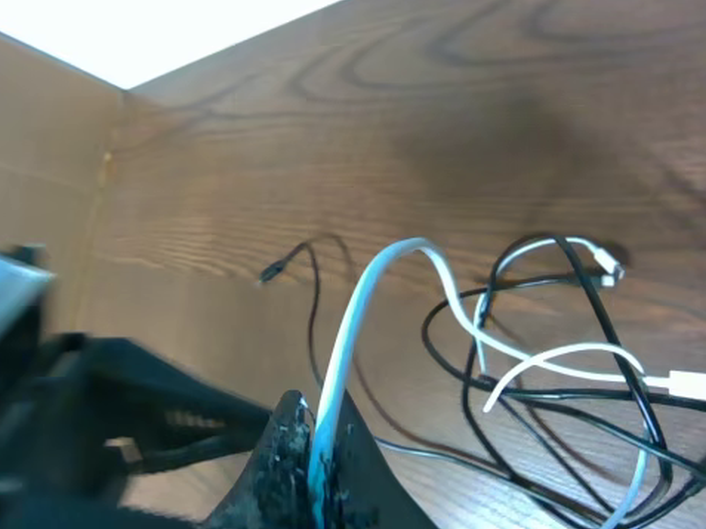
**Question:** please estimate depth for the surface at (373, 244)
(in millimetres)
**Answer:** Approximately 483 mm.

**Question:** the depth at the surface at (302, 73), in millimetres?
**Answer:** I'd say 596 mm.

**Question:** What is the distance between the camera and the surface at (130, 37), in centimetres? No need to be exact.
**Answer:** It's 74 cm away.

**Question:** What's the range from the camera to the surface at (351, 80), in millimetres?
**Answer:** It's roughly 543 mm from the lens.

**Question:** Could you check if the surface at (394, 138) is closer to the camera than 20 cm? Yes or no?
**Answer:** no

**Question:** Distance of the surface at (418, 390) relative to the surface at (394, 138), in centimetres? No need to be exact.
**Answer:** 25 cm

